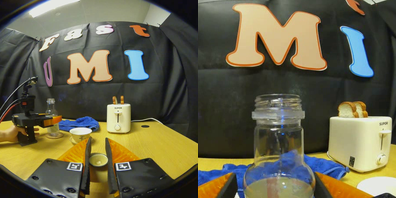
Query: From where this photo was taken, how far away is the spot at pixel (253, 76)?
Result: around 40.1 cm
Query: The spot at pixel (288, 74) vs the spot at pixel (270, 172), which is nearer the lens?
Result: the spot at pixel (270, 172)
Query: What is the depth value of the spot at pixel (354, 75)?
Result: around 52.2 cm
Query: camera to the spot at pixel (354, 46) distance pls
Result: around 52.5 cm
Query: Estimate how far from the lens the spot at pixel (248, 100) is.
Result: around 39.4 cm
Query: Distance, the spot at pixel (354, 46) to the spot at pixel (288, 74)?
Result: around 33.8 cm
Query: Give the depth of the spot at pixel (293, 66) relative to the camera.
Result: around 43.8 cm
